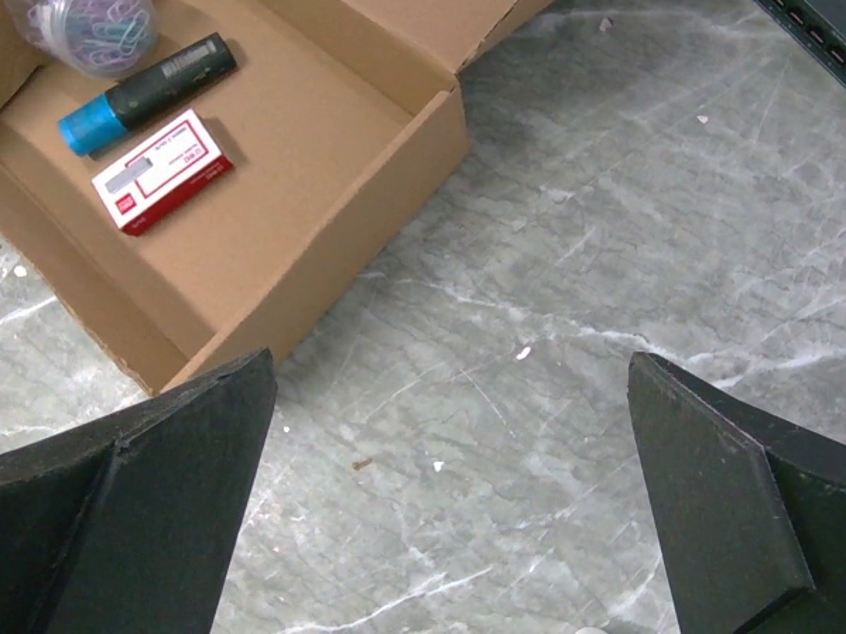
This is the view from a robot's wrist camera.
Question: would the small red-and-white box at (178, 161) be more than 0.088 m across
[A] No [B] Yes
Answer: A

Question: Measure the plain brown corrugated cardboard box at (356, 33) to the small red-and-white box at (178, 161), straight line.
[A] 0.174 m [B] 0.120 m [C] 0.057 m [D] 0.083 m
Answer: B

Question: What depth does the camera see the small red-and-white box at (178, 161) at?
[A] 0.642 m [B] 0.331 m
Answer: B

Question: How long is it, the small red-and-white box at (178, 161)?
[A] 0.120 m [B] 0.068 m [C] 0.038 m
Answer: B

